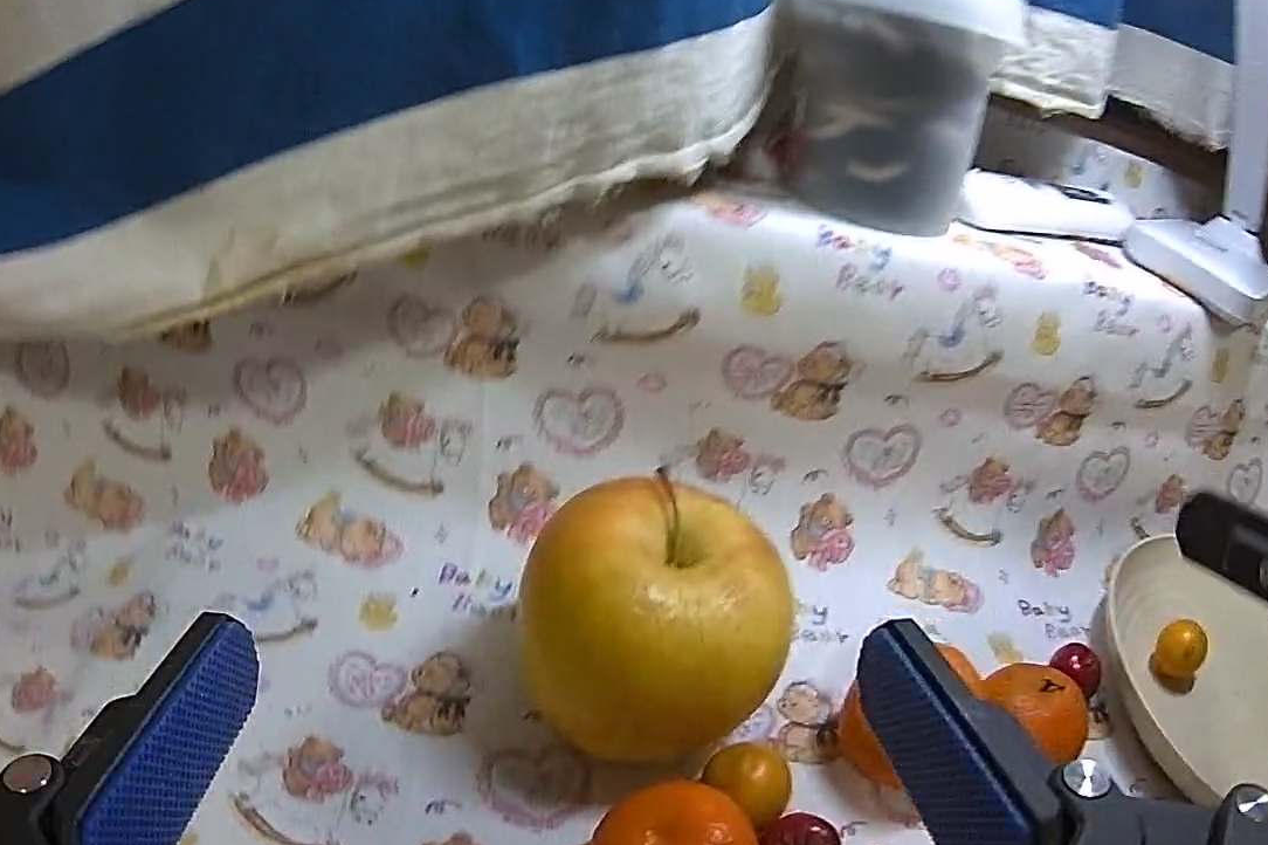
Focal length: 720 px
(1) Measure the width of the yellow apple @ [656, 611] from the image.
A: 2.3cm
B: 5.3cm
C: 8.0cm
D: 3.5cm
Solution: C
